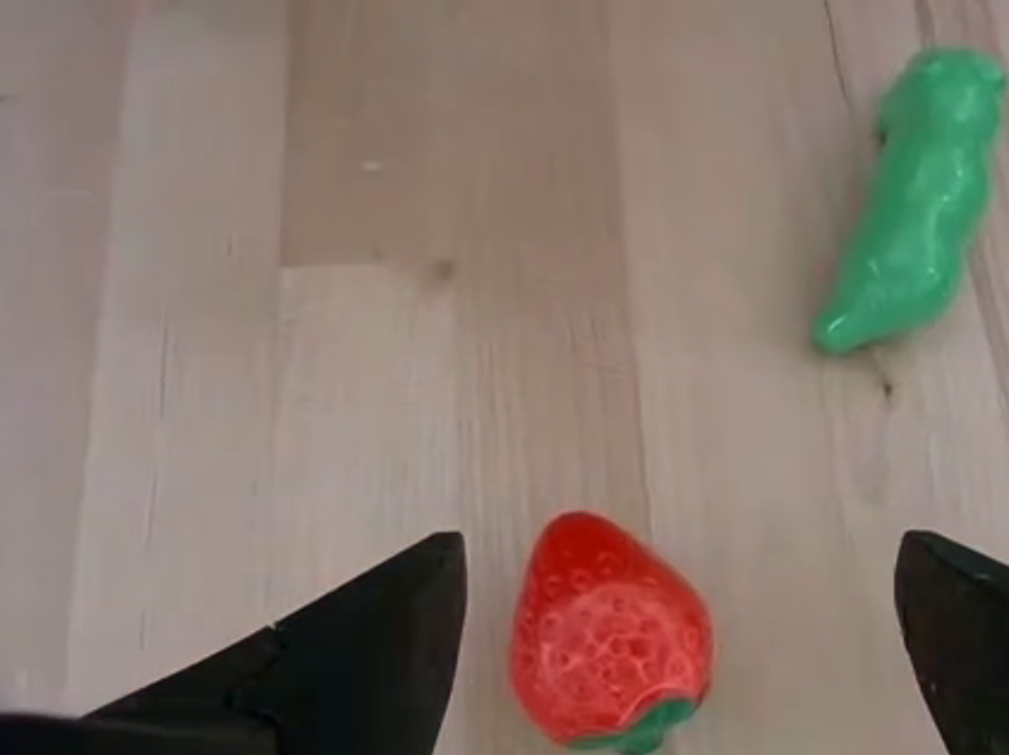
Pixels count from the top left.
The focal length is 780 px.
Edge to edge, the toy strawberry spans 3.9 centimetres.
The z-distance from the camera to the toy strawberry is 14.5 centimetres.
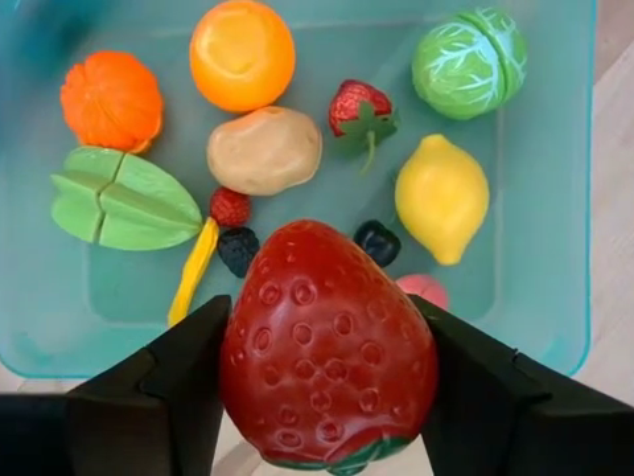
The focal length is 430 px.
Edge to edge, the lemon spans 4.5 centimetres.
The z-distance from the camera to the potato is 20.5 centimetres.
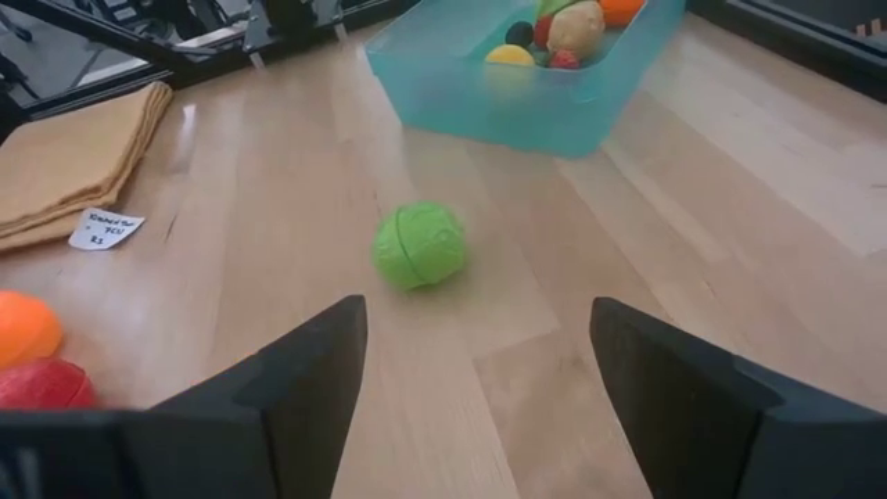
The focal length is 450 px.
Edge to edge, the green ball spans 5.1 centimetres.
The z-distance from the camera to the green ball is 23.8 centimetres.
